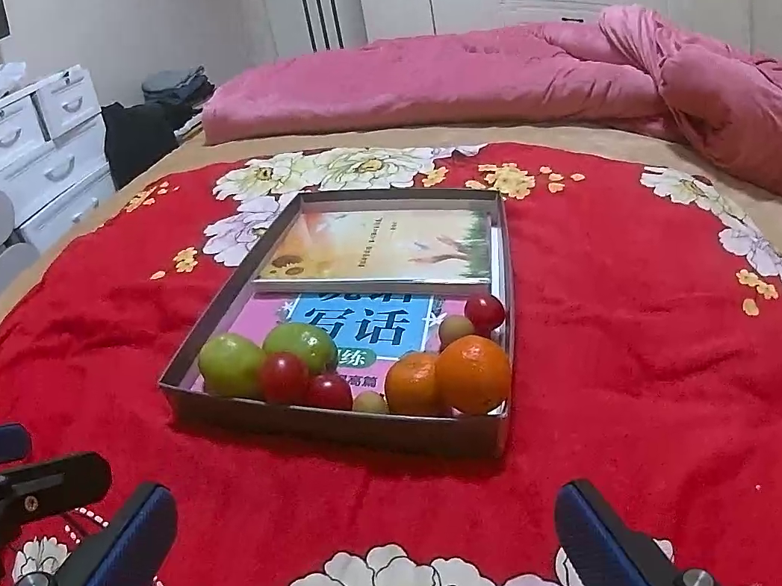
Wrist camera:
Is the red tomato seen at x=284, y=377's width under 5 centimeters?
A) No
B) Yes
B) Yes
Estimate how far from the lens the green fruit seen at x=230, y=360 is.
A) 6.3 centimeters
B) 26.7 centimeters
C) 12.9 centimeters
B) 26.7 centimeters
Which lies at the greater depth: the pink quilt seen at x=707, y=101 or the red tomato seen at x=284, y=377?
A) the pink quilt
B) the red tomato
A) the pink quilt
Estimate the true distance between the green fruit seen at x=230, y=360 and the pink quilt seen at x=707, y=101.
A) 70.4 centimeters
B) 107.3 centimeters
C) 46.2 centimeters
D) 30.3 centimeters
A) 70.4 centimeters
